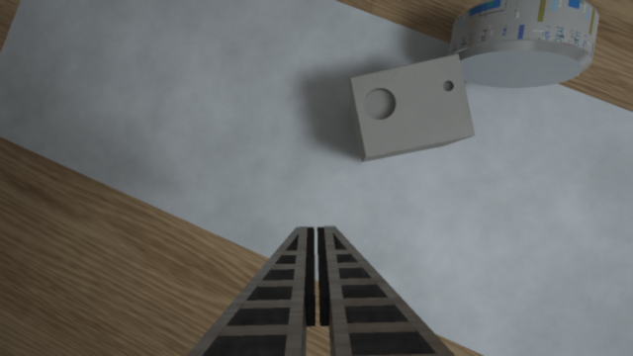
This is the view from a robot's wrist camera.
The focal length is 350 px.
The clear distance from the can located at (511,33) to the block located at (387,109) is 0.2 inches.
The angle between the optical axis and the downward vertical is 5 degrees.
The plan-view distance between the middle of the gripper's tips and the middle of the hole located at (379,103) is 2.8 inches.
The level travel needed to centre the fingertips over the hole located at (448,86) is 4.1 inches.
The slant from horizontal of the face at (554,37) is 5 degrees.
